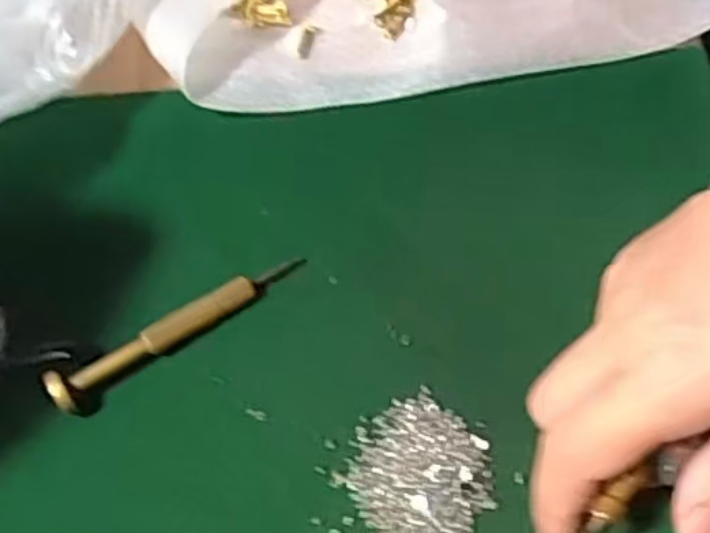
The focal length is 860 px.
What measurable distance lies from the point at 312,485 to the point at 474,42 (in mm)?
186

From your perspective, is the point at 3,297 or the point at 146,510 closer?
the point at 146,510

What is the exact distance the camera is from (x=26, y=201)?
0.332 meters

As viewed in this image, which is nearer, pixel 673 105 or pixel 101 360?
pixel 101 360

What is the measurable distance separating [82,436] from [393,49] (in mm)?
192

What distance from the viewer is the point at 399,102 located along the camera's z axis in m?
0.339

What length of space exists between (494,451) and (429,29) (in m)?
0.177

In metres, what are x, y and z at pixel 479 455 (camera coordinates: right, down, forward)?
(0.040, 0.061, 0.271)

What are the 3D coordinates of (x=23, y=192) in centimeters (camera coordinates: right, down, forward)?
(-12.7, -2.8, 33.3)

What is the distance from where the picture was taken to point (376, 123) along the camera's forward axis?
1.101 feet

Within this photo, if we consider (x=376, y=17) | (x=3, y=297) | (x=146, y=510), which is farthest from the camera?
(x=376, y=17)

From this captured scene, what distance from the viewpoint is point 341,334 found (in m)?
0.297

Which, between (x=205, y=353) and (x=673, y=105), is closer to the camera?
(x=205, y=353)

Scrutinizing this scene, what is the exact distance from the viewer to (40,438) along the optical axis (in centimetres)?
28.9

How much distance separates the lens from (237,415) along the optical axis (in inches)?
11.23

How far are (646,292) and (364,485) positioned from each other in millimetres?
107

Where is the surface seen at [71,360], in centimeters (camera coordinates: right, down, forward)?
(-9.7, 3.2, 29.6)

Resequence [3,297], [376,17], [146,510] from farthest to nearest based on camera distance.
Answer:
[376,17] → [3,297] → [146,510]

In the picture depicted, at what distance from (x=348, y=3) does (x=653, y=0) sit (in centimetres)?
12.8

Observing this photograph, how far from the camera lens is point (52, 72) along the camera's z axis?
1.053 ft

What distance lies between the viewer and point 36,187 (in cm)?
33.5

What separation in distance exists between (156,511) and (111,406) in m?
0.040

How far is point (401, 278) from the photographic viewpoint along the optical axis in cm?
30.3
